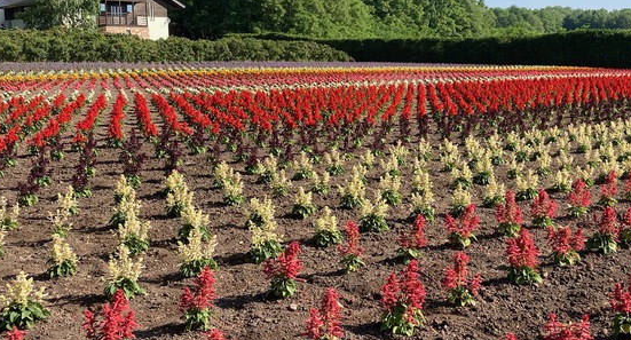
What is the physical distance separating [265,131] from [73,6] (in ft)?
158

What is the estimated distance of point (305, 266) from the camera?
313 inches

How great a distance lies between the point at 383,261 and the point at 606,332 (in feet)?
9.34

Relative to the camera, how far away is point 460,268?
6703 mm

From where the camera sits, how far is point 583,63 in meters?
49.2

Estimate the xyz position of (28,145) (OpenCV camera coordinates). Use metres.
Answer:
(-6.25, -0.53, 15.12)

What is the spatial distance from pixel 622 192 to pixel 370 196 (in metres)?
4.50

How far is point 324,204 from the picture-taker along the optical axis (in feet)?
35.1

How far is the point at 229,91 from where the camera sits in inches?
1024

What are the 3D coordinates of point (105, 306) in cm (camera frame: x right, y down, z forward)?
(-171, 112, 563)

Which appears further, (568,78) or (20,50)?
(20,50)

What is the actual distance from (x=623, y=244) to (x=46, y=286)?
704 centimetres

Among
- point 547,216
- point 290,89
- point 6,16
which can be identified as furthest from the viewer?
point 6,16

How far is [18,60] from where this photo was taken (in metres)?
45.7

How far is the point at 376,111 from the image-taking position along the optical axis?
2048cm

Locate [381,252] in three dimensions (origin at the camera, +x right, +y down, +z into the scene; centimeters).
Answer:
(86, 106, 845)

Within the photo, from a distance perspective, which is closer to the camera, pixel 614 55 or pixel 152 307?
pixel 152 307

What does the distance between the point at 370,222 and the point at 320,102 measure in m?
11.7

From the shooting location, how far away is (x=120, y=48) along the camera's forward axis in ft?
160

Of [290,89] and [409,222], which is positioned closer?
[409,222]

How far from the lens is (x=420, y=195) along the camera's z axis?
1011cm

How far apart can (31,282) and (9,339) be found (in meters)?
1.16

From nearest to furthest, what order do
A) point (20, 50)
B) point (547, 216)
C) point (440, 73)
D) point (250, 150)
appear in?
point (547, 216) → point (250, 150) → point (440, 73) → point (20, 50)
